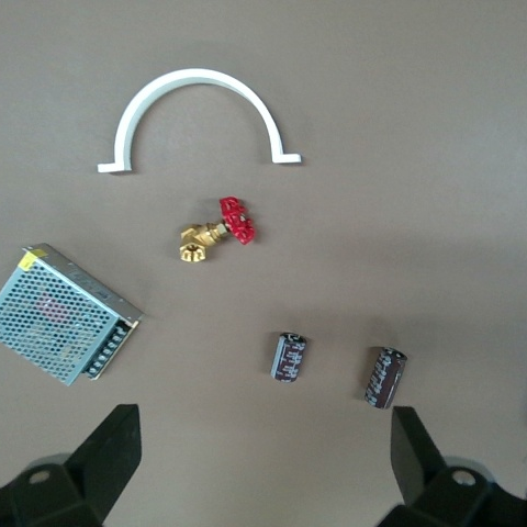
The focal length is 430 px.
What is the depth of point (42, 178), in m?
0.44
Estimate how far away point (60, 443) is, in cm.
49.4
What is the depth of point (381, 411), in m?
0.50
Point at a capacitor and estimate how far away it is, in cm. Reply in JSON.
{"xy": [388, 372], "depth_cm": 45.7}
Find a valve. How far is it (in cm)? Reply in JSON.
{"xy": [199, 236], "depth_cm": 42.5}
